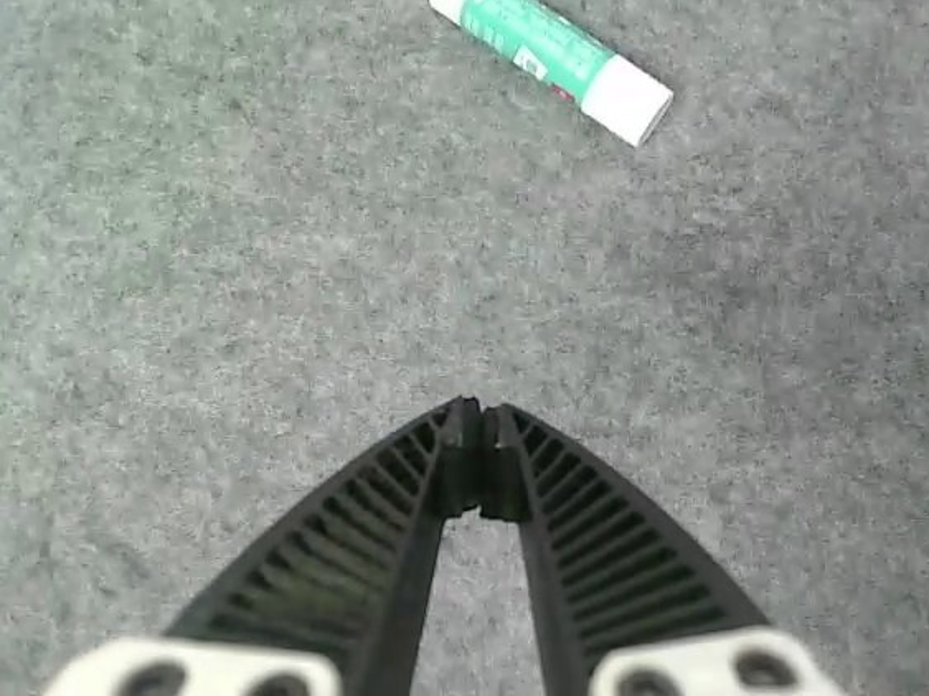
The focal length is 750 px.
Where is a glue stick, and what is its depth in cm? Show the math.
Location: (550, 45)
Endpoints: (529, 72), (565, 19)
Size in the image = sqrt((565 - 529)^2 + (72 - 19)^2) = 64 px
Physical size ≈ 1.9 cm
Depth = focal length * physical size / size in the image = 750 * 1.9 / 64 = 22.3 cm
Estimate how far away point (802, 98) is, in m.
0.238
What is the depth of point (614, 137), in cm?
24.2
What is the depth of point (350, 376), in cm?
23.7
